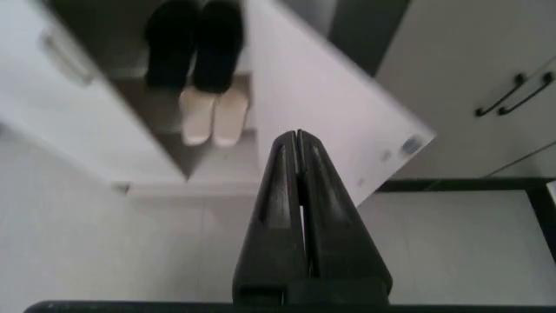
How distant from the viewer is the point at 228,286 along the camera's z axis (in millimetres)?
905

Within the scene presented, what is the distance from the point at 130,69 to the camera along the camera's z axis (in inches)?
23.07

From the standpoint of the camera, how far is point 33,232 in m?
0.974

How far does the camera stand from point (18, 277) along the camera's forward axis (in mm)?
924

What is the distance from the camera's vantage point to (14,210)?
1003 millimetres

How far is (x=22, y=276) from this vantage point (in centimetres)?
92.4

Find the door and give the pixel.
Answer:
(322, 113)
